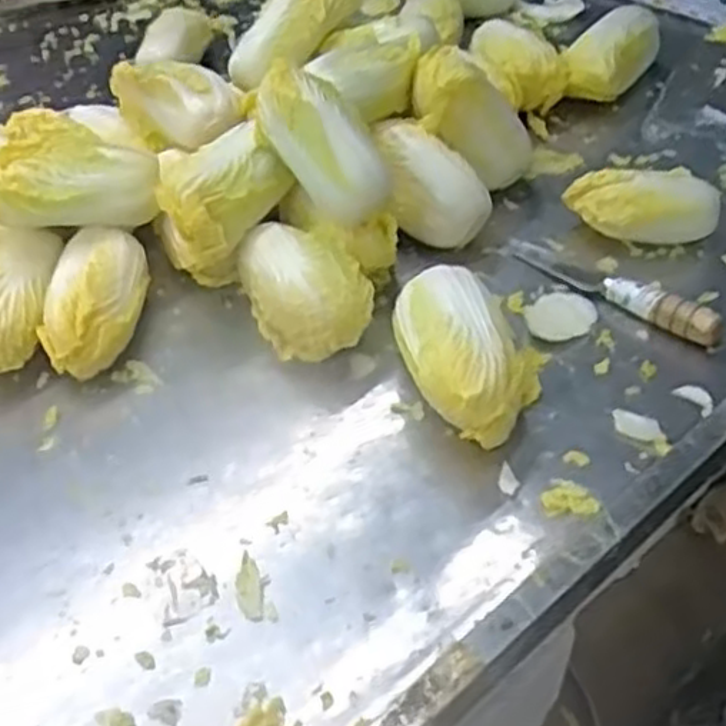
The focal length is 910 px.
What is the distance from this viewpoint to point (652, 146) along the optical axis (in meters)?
0.887

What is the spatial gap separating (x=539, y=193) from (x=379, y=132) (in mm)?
179

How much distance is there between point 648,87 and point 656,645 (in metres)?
0.649

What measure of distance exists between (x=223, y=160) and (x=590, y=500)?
0.384 m

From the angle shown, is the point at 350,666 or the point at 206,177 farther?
the point at 206,177

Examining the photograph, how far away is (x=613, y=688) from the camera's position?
112.3cm

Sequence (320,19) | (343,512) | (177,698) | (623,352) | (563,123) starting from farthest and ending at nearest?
(563,123), (320,19), (623,352), (343,512), (177,698)

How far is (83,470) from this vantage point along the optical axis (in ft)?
2.086

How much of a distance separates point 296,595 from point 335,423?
0.144 meters

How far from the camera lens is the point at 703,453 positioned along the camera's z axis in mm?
585

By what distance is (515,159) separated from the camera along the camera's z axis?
0.795 meters

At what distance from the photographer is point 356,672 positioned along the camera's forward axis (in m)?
0.519

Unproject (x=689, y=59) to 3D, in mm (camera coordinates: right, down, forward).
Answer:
(351, -328, 983)

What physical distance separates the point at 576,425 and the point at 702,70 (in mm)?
525

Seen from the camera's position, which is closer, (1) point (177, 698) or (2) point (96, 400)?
(1) point (177, 698)

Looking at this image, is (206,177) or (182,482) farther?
(206,177)

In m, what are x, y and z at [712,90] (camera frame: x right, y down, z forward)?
(0.356, -0.279, 0.935)

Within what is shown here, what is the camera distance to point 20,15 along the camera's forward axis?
118.1 centimetres

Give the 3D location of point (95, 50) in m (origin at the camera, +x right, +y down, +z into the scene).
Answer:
(-0.343, -0.400, 1.121)

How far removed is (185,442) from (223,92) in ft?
1.216

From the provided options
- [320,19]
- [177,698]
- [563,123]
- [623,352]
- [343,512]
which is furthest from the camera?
[563,123]

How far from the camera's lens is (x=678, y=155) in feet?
2.877

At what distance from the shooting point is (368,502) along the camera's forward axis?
609 millimetres
